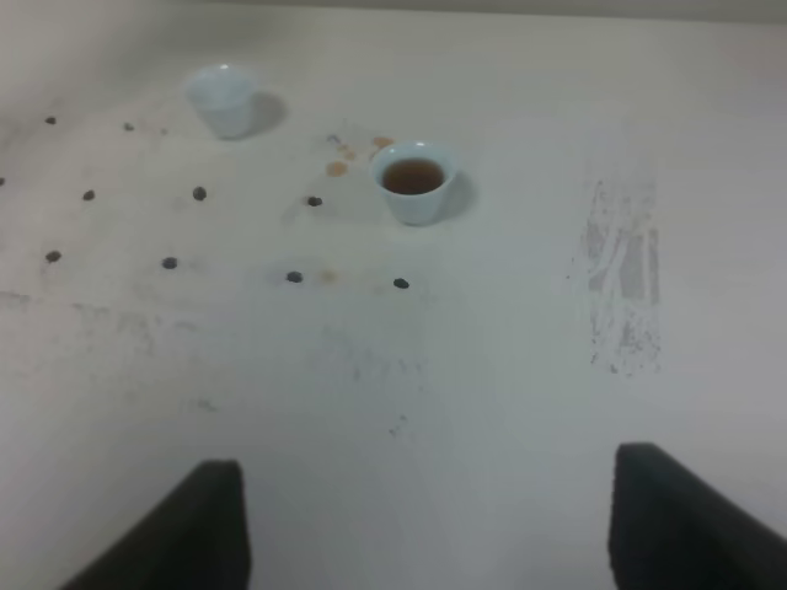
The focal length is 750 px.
Could you tell me the width of the filled cup at 415,180?
A: 0.03 m
B: 0.11 m
C: 0.01 m
D: 0.05 m
D: 0.05 m
Can you tell how far the pale cup at 225,97 is from the camera?
A: 0.61 m
B: 0.92 m
C: 1.41 m
D: 2.14 m
A: 0.61 m
